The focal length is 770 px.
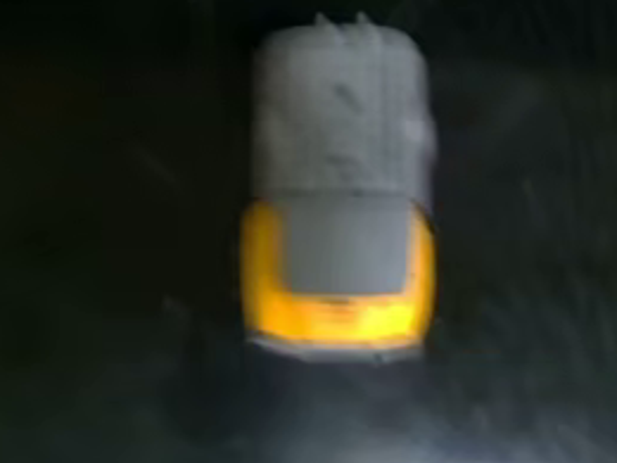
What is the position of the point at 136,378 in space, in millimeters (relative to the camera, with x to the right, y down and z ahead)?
(-60, 51, 269)

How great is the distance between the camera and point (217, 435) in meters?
0.269

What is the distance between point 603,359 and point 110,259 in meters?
0.177

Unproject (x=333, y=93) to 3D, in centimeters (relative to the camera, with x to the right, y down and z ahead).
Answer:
(0.7, -3.9, 21.9)

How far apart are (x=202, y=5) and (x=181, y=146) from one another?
55mm

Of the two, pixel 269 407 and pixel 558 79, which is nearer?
pixel 269 407

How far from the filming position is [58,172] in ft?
0.897

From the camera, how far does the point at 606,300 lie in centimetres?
28.5

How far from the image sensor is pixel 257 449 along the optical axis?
270mm

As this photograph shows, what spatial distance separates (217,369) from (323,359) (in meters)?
0.037

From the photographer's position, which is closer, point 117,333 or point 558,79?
point 117,333

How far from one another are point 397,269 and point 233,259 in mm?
75

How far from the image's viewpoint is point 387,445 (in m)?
0.274

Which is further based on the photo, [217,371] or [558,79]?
[558,79]

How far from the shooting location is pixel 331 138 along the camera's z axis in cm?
21.9

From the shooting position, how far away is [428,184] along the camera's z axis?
0.284m

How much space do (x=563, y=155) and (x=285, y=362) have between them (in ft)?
0.414

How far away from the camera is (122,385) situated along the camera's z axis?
26.8cm

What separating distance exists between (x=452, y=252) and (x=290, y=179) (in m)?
0.087

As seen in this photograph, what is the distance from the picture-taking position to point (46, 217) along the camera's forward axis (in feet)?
0.891

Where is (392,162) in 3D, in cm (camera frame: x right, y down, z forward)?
(2.4, -2.0, 22.0)
